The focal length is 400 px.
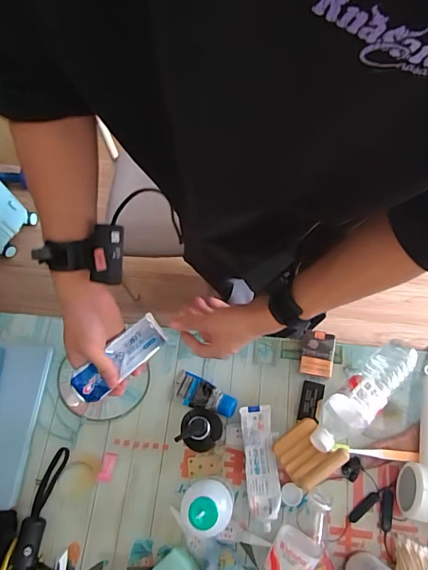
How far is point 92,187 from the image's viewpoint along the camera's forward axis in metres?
0.479

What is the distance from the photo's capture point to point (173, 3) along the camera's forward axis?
0.217m

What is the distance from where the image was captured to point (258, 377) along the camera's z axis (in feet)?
2.290

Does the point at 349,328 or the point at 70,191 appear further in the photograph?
the point at 349,328

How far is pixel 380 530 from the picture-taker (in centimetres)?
58.4

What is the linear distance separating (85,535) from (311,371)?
1.439 feet

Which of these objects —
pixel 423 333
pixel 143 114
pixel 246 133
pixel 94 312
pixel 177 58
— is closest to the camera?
pixel 177 58

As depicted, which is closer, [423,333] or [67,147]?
[67,147]

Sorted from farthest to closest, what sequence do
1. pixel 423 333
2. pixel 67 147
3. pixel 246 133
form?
pixel 423 333
pixel 67 147
pixel 246 133

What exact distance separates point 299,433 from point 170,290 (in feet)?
3.867

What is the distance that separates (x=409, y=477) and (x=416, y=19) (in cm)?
58.8

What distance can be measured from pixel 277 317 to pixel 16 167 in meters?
1.717

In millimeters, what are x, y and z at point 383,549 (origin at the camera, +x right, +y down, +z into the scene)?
(250, 389, 572)

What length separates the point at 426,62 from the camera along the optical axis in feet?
0.675

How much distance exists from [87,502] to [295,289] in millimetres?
479

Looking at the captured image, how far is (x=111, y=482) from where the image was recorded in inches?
25.18

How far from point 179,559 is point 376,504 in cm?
30.5

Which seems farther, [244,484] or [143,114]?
[244,484]

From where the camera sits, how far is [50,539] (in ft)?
2.018

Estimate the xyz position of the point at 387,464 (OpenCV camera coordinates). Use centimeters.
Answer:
(27.3, 28.3, 61.8)

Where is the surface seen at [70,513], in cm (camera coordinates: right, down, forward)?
(-22.5, 36.1, 63.0)

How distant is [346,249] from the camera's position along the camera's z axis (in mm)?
431

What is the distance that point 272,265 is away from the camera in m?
0.493
